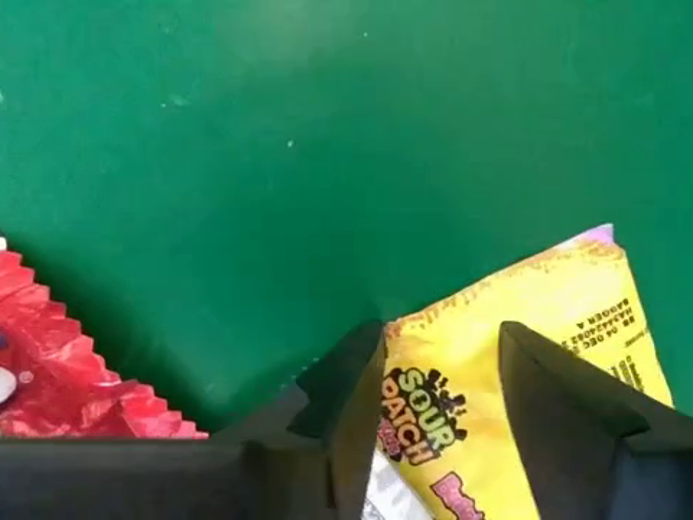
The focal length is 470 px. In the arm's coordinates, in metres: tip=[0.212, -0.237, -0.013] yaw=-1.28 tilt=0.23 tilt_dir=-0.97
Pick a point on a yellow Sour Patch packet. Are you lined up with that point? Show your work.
Yellow Sour Patch packet: at (481, 360)
Spot straight below the gripper: (446, 345)
Gap right in the image ~ 0.007 m
Gap up in the image ~ -0.003 m
Image right, in the arm's axes = (cos(yaw), sin(yaw)) = (cos(-1.28), sin(-1.28)) = (0.287, -0.958)
Image up, in the arm's axes = (-sin(yaw), cos(yaw)) = (0.958, 0.287)
Move = gap right * image right + gap up * image up = 0.007 * (0.287, -0.958) + (-0.003) * (0.958, 0.287) = (-0.001, -0.008) m
Goal = tip + move = (0.212, -0.237) + (-0.001, -0.008) = (0.211, -0.245) m
Distance to move = sqrt((-0.001)**2 + (-0.008)**2) = 0.008 m
Lined up (within 0.02 m)? 0.008 < 0.02, so yes
